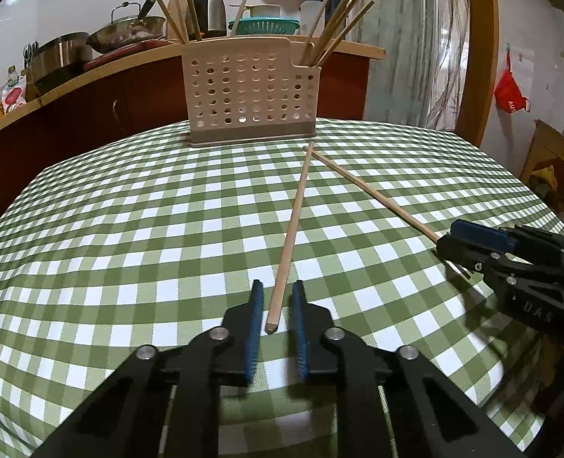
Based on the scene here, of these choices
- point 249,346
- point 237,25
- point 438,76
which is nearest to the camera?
point 249,346

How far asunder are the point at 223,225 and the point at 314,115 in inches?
9.03

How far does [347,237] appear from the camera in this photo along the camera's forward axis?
0.543 feet

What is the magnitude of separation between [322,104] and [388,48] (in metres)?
1.149

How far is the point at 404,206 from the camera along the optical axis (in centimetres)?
20.1

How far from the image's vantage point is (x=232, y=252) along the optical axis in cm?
15.2

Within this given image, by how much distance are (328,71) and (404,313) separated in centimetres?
68.1

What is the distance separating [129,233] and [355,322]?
0.174 meters

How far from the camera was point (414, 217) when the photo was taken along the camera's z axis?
0.623 ft

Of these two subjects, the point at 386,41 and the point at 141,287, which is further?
the point at 386,41

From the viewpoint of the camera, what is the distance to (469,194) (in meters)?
0.231

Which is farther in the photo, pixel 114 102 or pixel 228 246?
pixel 114 102

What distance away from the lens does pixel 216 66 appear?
0.763ft

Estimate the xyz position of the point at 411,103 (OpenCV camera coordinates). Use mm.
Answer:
(938, -904, 1371)

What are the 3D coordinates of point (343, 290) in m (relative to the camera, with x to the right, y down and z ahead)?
(0.036, 0.035, 0.133)

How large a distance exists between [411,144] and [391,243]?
10.93 inches

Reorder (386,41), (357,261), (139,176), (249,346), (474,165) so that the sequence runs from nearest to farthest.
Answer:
(249,346) → (357,261) → (139,176) → (474,165) → (386,41)

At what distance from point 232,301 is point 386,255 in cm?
10.5

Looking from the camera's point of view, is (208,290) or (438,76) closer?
(208,290)

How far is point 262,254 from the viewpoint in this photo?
0.151 metres

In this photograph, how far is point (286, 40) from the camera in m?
0.227

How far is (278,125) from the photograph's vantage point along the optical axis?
30.6cm

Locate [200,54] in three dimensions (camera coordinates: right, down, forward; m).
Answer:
(-0.096, -0.208, 0.218)
